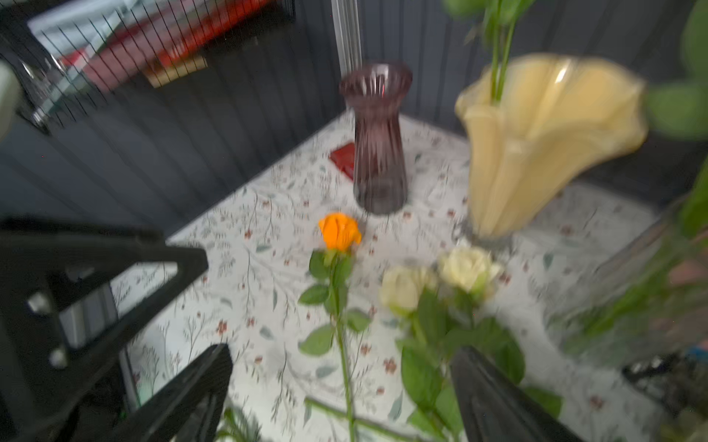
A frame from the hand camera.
If the purple vase switched sides relative to the gripper, would it end up on the camera's right? Answer: no
In the camera image, which side of the purple vase, left or right, is the one farther from the gripper? Answer: right
If the screen darkens row by row starting at the top, which of the orange rose at (337,226) or the purple vase goes dark first? Answer: the purple vase
